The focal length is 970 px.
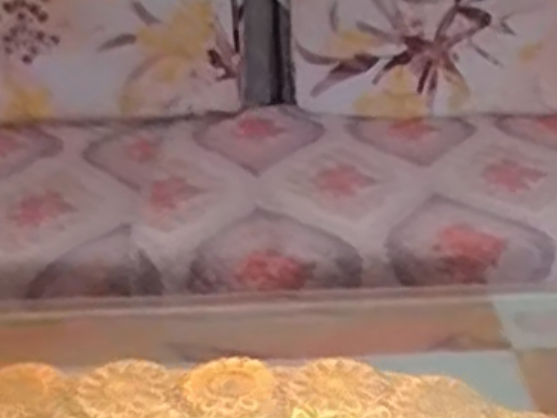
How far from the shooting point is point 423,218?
134.5 cm

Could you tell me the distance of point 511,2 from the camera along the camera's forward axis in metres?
1.618

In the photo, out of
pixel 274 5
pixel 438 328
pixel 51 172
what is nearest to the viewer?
pixel 438 328

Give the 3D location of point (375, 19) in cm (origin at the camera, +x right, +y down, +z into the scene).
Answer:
(16.5, -32.2, 163.4)

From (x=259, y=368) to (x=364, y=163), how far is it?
0.721 meters

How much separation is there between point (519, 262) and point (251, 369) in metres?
0.543

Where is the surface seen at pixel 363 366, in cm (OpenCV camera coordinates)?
(7.5, 13.8, 85.3)

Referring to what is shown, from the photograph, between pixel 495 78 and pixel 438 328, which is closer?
pixel 438 328

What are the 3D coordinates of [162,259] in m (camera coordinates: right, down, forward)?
(-0.152, 0.067, 1.296)

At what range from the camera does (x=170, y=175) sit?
4.898 feet

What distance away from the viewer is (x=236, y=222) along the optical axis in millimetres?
1341

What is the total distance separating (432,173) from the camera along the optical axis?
1479mm

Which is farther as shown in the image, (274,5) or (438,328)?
(274,5)

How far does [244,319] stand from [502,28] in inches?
34.88

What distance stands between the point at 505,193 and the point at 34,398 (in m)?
0.833

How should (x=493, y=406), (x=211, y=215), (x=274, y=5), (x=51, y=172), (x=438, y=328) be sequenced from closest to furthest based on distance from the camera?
(x=493, y=406), (x=438, y=328), (x=211, y=215), (x=51, y=172), (x=274, y=5)

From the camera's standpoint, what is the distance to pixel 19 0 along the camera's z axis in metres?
1.561

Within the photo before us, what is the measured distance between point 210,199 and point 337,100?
407mm

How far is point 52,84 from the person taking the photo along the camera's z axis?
1.606 metres

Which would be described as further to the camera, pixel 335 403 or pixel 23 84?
pixel 23 84

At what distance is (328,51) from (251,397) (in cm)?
92.0

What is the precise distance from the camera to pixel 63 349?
91.7 cm

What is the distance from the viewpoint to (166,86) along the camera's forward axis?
1.650 meters
